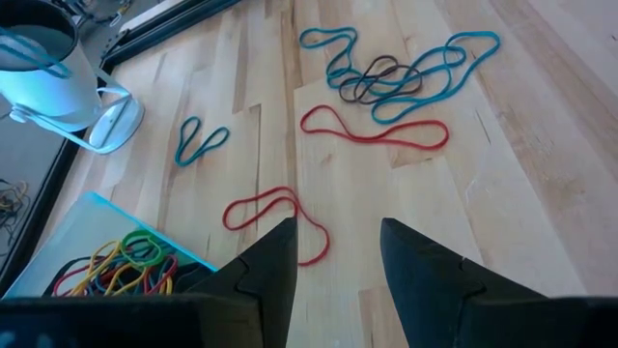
- distance from camera to point <530, 250>? Answer in a sentence.
- Point <530, 250> sits about 7.7 in away.
- Depth of the pale striped wood table at pixel <541, 184> from the viewer? Tell me briefly.
- 8.3 in, roughly.
- Which is closer to where the photo was taken from, point <215, 196> or point <411, 294>? Answer in a sentence.
- I'd say point <411, 294>.
- Determine the distance from point <224, 285> to the pale striped wood table at pixel <541, 184>. Answer in a sentence.
- They're about 9.1 in apart.
- In this picture, how far from the camera is point <374, 264>? Tell me briefly.
- Close to 9.1 in.
